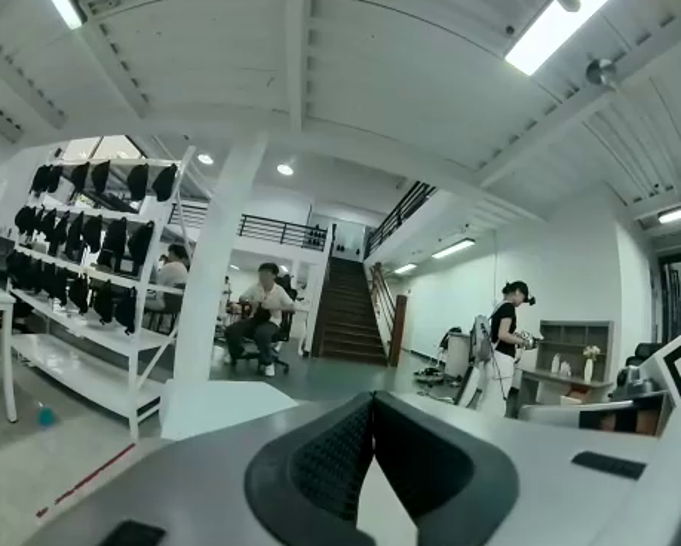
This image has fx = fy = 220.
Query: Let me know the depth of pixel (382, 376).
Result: 9.5ft.
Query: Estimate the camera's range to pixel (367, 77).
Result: 4.9ft.
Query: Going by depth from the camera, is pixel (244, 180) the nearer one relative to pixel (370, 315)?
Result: Yes.
